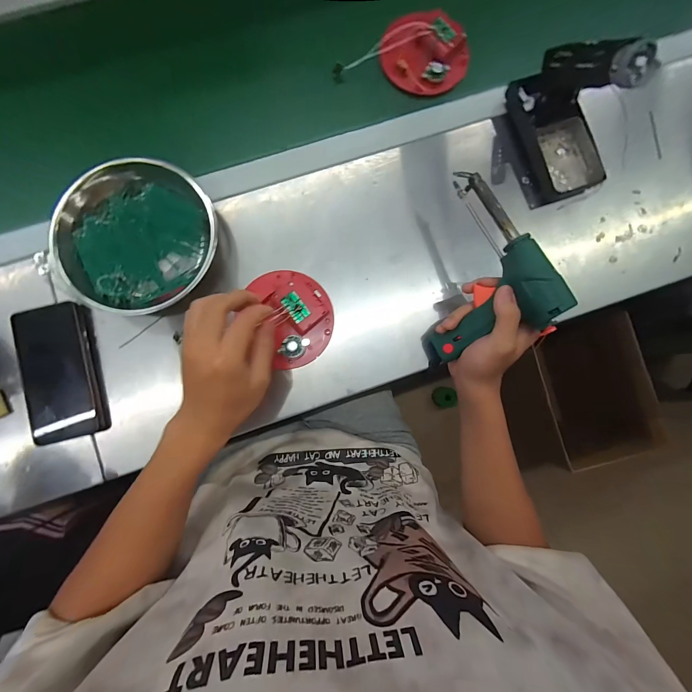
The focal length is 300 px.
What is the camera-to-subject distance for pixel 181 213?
15.59 inches

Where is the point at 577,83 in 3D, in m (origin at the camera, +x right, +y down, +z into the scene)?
(0.293, -0.332, 0.385)

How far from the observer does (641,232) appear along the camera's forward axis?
43.0 centimetres

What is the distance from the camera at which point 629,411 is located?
2.795 feet

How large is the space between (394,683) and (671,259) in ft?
1.953

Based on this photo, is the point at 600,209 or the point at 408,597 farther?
the point at 600,209

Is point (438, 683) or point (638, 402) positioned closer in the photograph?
point (438, 683)

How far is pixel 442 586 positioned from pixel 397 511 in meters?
0.111

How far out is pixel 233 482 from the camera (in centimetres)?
42.8

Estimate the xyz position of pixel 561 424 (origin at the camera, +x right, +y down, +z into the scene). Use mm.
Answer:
(774, 284, 1094)

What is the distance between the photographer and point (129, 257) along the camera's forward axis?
381 millimetres

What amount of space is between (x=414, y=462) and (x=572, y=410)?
847 millimetres

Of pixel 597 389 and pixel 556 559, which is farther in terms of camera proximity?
pixel 597 389

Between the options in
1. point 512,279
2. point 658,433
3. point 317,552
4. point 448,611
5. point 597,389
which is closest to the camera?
point 448,611

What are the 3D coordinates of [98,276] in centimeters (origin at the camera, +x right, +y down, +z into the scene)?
(-30.4, -8.5, 37.3)

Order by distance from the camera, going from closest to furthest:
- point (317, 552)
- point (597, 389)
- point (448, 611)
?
point (448, 611)
point (317, 552)
point (597, 389)

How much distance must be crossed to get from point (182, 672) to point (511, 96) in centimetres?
67.2

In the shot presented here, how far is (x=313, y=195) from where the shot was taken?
41.0 cm

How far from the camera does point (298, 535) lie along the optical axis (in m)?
0.301

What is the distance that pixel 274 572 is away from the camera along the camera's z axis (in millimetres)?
242

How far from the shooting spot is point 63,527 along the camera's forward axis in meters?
0.569

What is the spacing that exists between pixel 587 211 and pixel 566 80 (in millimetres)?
166

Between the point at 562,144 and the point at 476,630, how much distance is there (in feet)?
1.861
